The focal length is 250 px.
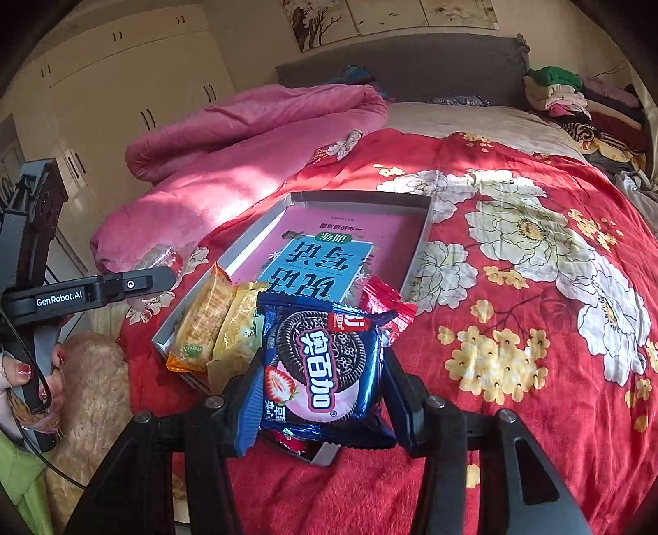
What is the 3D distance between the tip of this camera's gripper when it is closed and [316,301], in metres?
0.034

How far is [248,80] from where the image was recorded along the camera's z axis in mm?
1968

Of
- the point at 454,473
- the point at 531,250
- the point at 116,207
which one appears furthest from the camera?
the point at 116,207

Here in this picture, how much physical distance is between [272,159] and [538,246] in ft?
1.702

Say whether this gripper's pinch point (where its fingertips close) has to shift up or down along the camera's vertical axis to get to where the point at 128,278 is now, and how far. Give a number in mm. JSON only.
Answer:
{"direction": "up", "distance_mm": 43}

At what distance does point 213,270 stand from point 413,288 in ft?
0.616

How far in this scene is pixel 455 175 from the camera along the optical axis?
360 mm

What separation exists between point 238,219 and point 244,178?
0.099 meters

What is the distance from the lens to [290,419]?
9.3 centimetres

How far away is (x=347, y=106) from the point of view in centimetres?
74.4

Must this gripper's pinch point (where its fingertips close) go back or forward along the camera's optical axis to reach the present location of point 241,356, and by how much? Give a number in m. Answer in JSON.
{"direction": "forward", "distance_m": 0.035}

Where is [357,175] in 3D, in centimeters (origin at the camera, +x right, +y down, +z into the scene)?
(5.7, -20.6, 42.6)

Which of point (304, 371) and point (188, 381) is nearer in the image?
point (304, 371)

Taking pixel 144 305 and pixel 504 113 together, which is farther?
pixel 504 113

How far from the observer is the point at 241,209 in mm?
442

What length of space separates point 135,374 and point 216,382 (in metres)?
0.189

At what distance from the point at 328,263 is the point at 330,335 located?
18.2 cm

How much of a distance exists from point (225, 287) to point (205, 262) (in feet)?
0.690

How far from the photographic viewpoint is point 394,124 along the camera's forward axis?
0.818m

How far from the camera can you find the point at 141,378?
0.231m

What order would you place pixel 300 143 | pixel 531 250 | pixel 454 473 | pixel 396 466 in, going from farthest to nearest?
pixel 300 143
pixel 531 250
pixel 396 466
pixel 454 473

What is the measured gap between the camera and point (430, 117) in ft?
2.796

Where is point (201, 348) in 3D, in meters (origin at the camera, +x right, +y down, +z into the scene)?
(-0.107, 0.052, 0.195)

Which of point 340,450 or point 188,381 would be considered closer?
point 340,450

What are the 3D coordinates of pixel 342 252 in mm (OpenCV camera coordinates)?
(19, -40, 287)

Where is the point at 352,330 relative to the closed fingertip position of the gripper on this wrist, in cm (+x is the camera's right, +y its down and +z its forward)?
(1.0, -1.8, -2.3)

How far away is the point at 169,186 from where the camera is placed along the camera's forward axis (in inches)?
17.41
